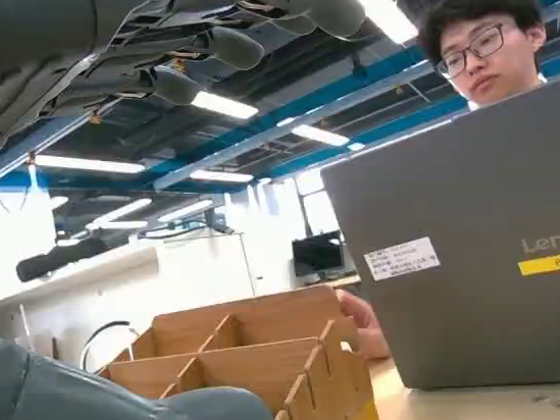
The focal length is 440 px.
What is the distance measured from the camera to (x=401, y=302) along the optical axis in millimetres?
429

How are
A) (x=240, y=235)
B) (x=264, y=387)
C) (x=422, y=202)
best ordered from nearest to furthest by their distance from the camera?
(x=264, y=387)
(x=422, y=202)
(x=240, y=235)

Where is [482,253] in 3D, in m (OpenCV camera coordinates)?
(0.174, 0.037, 0.381)

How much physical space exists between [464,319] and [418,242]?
86mm

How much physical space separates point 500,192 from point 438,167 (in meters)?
0.052

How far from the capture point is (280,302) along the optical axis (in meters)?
0.338

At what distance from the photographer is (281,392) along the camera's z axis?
28.6 cm

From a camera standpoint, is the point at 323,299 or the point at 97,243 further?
the point at 97,243

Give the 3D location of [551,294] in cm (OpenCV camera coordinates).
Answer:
(22.4, 7.0, 36.7)

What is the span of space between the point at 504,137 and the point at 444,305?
0.526 feet

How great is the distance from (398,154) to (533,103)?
10.7 centimetres

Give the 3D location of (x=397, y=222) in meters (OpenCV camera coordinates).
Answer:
(0.107, 0.012, 0.405)

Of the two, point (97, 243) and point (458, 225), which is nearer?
point (458, 225)

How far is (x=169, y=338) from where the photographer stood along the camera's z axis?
38.2 centimetres

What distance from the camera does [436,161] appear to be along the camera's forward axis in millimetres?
376

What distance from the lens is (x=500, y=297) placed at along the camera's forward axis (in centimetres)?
38.7

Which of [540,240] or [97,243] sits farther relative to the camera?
[97,243]

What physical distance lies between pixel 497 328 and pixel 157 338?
0.305 metres

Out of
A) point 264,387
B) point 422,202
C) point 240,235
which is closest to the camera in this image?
point 264,387

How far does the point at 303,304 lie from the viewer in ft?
1.085

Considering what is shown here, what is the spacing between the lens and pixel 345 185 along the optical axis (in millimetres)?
417

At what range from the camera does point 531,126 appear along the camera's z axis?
341 millimetres

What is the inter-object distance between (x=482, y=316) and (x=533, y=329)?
0.041 m
